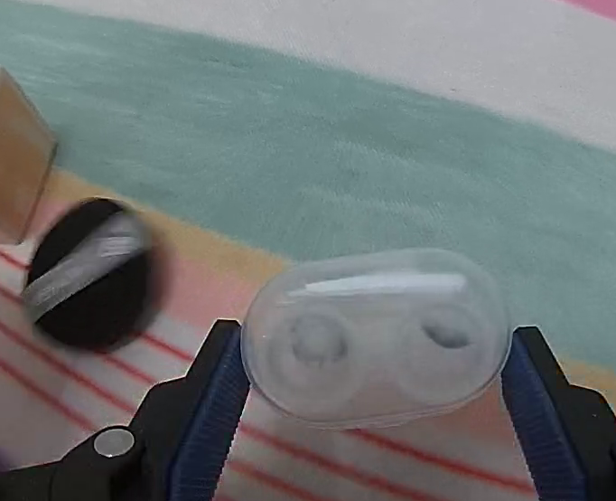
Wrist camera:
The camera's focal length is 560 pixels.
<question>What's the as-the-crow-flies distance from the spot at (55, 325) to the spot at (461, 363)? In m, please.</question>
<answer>A straight line from the spot at (55, 325) to the spot at (461, 363) would be 0.133 metres long.</answer>
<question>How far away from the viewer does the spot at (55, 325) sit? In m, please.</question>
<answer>The distance from the camera to the spot at (55, 325) is 0.175 metres.</answer>
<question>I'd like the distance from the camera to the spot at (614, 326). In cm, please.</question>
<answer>The camera is separated from the spot at (614, 326) by 16.2 centimetres.</answer>
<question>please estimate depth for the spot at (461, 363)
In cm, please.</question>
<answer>The range from the camera to the spot at (461, 363) is 11.4 centimetres.</answer>
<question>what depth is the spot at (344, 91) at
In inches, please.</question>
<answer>The spot at (344, 91) lies at roughly 8.5 inches from the camera.</answer>
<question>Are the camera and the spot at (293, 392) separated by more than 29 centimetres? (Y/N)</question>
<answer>N</answer>
